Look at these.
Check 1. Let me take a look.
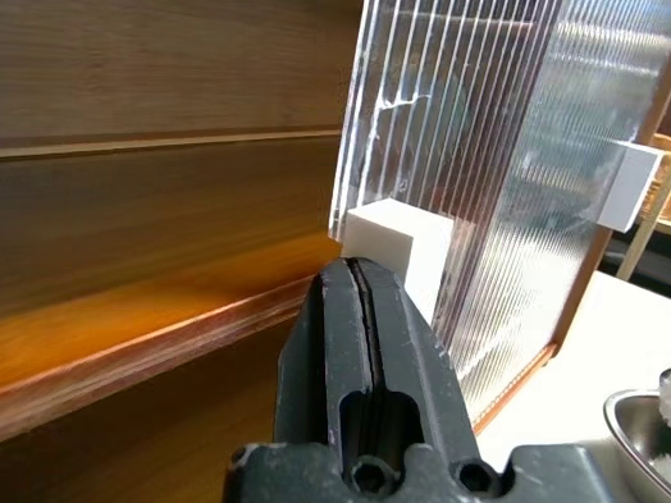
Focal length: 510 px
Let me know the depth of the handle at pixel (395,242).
111mm

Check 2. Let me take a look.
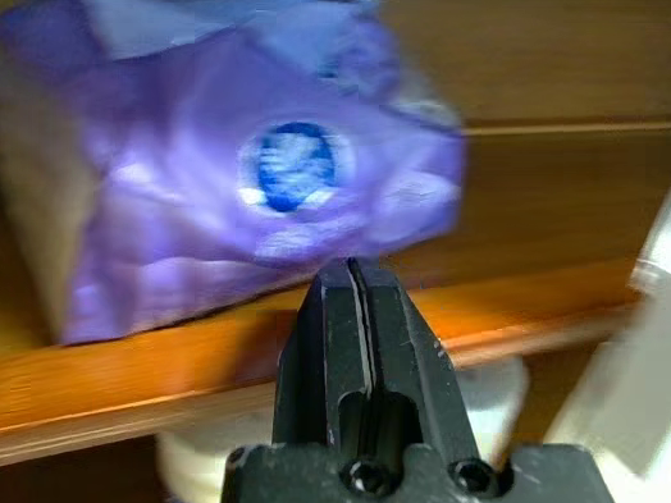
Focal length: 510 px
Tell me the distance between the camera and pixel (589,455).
66mm

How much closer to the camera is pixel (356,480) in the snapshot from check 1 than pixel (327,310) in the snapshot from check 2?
23mm

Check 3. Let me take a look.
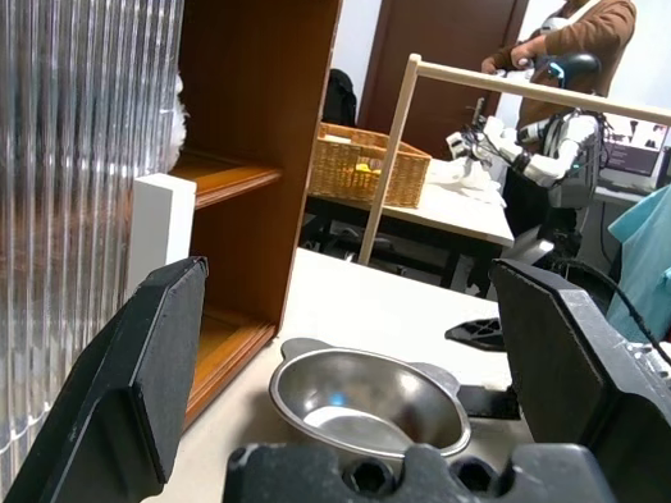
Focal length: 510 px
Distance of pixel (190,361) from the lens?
101mm

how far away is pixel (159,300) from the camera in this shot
83mm

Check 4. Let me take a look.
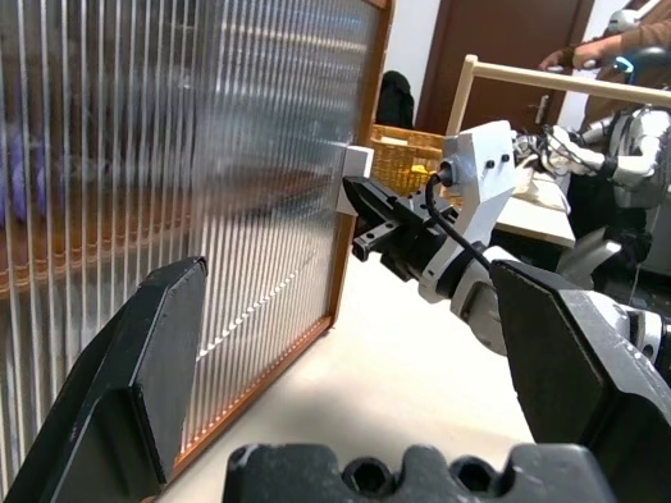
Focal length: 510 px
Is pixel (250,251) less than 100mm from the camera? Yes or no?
no

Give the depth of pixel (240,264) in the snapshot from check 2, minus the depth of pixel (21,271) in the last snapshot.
-40mm

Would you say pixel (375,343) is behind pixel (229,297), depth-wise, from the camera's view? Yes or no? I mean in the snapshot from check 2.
no

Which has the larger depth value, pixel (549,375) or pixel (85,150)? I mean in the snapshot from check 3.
pixel (85,150)

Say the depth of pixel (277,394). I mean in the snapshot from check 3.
367mm

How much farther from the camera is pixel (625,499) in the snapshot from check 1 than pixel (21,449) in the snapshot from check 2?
225mm

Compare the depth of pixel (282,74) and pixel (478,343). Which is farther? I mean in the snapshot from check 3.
pixel (478,343)

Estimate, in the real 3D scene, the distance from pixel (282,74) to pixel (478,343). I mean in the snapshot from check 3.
359mm

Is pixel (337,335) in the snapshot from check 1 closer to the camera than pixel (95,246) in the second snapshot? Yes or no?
yes

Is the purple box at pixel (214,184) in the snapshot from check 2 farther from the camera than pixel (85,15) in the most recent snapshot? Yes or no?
no

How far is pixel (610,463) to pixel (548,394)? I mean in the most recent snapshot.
14mm

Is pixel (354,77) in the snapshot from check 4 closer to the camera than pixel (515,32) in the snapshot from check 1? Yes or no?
no

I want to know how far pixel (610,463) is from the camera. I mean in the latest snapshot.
74mm

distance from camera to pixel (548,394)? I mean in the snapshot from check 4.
86mm

